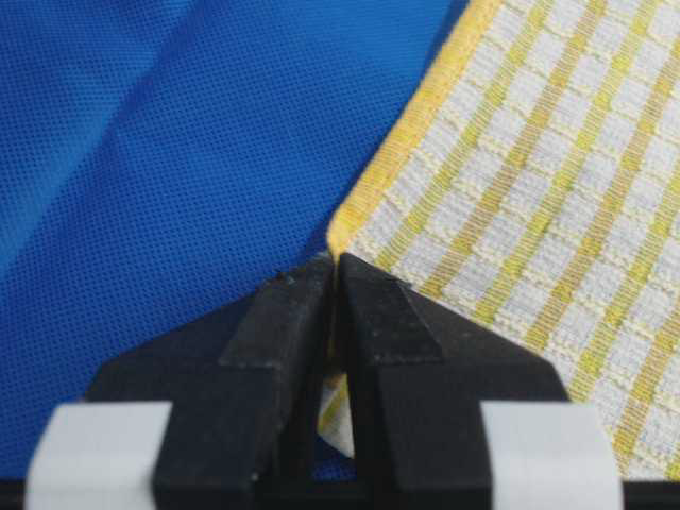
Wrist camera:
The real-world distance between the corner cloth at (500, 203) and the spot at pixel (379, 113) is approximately 38 millimetres.
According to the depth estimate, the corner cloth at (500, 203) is 171 millimetres from the camera.
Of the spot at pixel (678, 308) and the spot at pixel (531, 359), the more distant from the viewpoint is the spot at pixel (678, 308).
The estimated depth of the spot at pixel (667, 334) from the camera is 163 millimetres.
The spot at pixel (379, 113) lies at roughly 173 millimetres from the camera.
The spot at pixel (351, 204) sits 164 millimetres from the camera.
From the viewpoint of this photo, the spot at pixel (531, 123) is 179 millimetres away.
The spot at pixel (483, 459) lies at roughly 72 millimetres from the camera.
